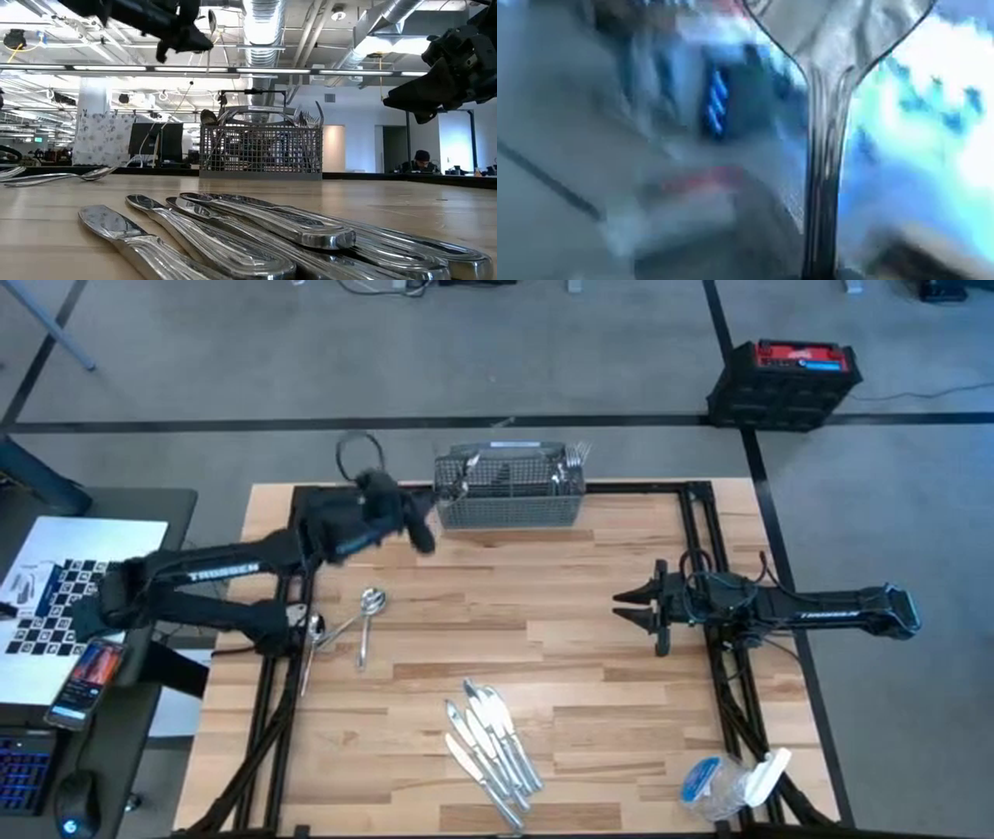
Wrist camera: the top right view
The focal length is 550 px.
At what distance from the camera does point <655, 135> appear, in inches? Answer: 101.3 inches
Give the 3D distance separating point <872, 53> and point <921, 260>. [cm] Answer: 70.8 centimeters
